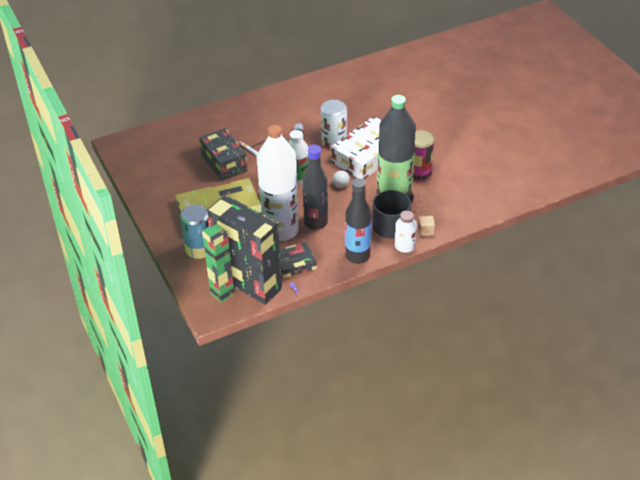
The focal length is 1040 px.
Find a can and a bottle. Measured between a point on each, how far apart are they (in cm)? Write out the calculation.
Can: pixel (193, 230), depth ≈ 241.9 cm
Bottle: pixel (315, 191), depth ≈ 246.5 cm
Gap across the image ≈ 29.7 cm
Depth gap = 246.5 − 241.9 = 4.6 cm
Straight-line distance = √(gap across the image² + depth gap²) = √(29.7² + 4.6²) = 30.1 cm
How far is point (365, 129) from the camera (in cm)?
273.8
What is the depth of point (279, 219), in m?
2.477
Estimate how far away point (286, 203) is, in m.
2.447
